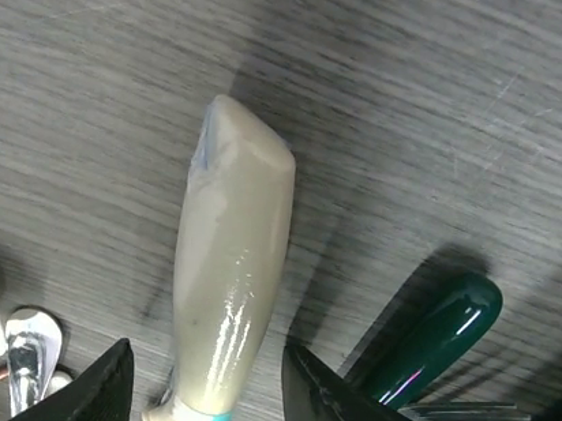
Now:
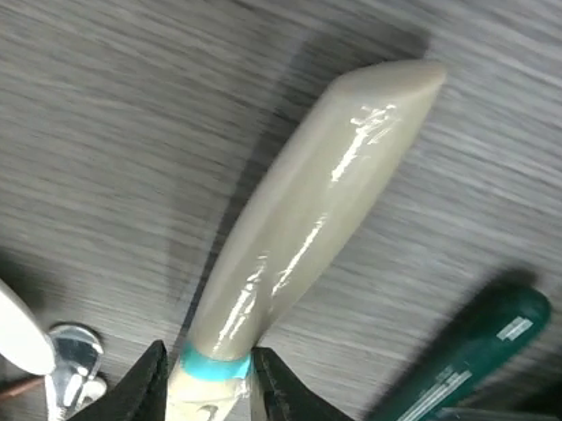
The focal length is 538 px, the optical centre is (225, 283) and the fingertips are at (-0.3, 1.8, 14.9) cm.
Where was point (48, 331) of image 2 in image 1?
[9, 315]
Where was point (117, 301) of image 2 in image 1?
[76, 282]
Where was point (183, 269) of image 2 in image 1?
[139, 245]
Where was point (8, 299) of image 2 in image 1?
out of view
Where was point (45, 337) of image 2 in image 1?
[1, 318]
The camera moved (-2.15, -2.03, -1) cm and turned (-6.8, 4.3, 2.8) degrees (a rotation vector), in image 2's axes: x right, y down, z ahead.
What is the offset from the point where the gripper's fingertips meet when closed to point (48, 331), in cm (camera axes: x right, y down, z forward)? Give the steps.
Match in image 1: (9, 315)
Lens distortion: small
With the camera's turn undone = (9, 315) rotated by (6.8, -4.3, -2.8) degrees = (-39, 263)
Disparity in x = -39 - 48 = -87 px
Pixels from centre = -39 - 225 = -264 px
Depth = (focal length * move right - pixels from centre * move ahead) / disparity = (538 * (-2.15) - (-264) * (-1)) / (-87) = (-1156.7 - 264) / (-87) = -1420.7 / (-87) = 16.3 cm
Right of the camera = (x - centre x) * depth / focal length = (48 - 225) * 16.3 / 538 = -5.4 cm
Down from the camera = (y - centre y) * depth / focal length = (331 - 283) * 16.3 / 538 = 1.5 cm
From the fingertips = (right, down, depth) - fingertips = (-5.4, 1.5, 16.3) - (-0.3, 1.8, 14.9) = (-5.1, -0.3, 1.4) cm
Would the fingertips close on that exact spot? no
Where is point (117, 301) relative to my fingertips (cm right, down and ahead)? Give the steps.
Match in image 1: (76, 282)
Lens distortion: small
With the camera's turn undone = (76, 282) rotated by (6.8, -4.3, -2.8) degrees = (29, 226)
Disparity in x = 29 - 117 = -88 px
Pixels from centre = 29 - 225 = -196 px
Depth = (focal length * move right - pixels from centre * move ahead) / disparity = (538 * (-2.15) - (-196) * (-1)) / (-88) = (-1156.7 - 196) / (-88) = -1352.7 / (-88) = 15.4 cm
Right of the camera = (x - centre x) * depth / focal length = (117 - 225) * 15.4 / 538 = -3.1 cm
Down from the camera = (y - centre y) * depth / focal length = (301 - 283) * 15.4 / 538 = 0.5 cm
From the fingertips = (right, down, depth) - fingertips = (-3.1, 0.5, 15.4) - (-0.3, 1.8, 14.9) = (-2.8, -1.3, 0.5) cm
Would the fingertips close on that exact spot? maybe
